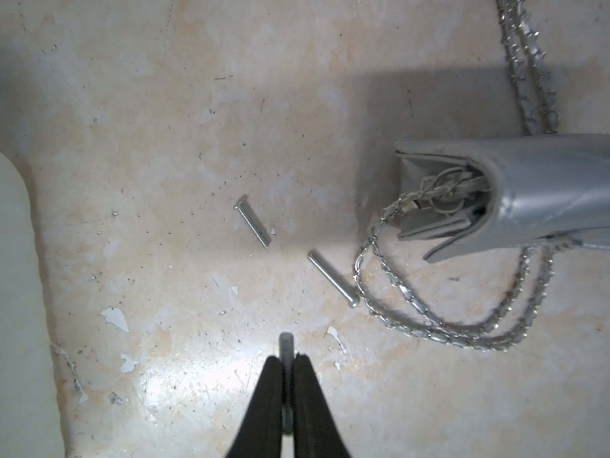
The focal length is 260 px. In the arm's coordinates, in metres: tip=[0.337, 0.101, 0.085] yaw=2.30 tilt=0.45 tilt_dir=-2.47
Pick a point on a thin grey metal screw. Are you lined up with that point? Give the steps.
Thin grey metal screw: pixel (347, 290)
Where the gripper would land: (272, 307)
Error right in the image ≈ 0.048 m
Error up in the image ≈ 0.012 m
Image right, in the arm's axes = (cos(yaw), sin(yaw)) = (cos(2.30), sin(2.30)) = (-0.666, 0.746)
Image up, in the arm's axes = (-sin(yaw), cos(yaw)) = (-0.746, -0.666)
Move = error right × image right + error up × image up = 0.048 × (-0.666, 0.746) + 0.012 × (-0.746, -0.666) = (-0.041, 0.028) m
Goal = tip + move = (0.337, 0.101) + (-0.041, 0.028) = (0.296, 0.129) m
Length of the move = √((-0.041)² + 0.028²) = 0.050 m
Lined up (within 0.02 m)? 0.050 ≥ 0.02, so no
